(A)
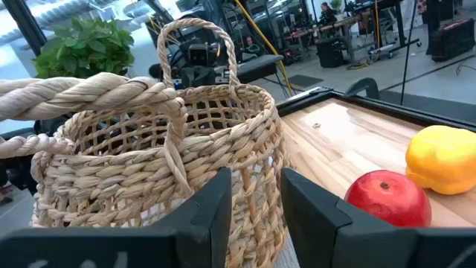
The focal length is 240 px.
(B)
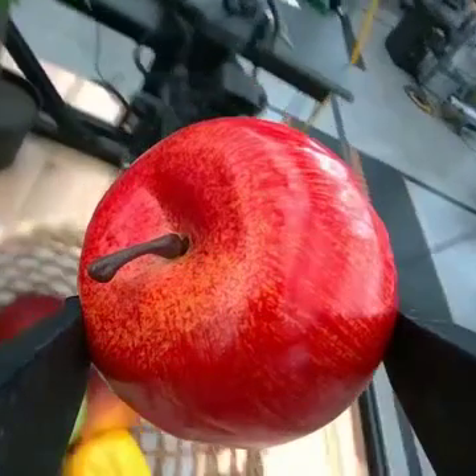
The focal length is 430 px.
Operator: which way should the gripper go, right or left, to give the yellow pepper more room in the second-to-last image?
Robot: left
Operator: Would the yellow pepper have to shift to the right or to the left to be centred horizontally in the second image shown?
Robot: right
